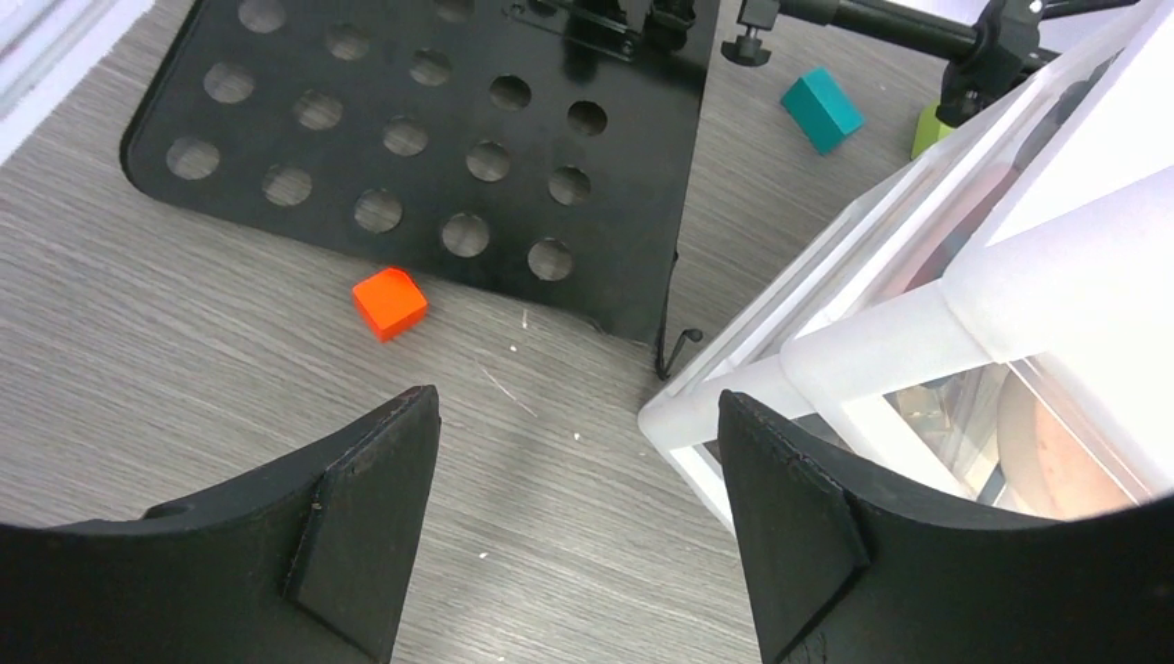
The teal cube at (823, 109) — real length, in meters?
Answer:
0.05 meters
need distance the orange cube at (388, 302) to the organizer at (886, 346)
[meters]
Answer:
0.21 meters
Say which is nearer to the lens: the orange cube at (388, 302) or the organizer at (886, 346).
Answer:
the organizer
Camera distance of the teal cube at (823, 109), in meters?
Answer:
0.39 meters
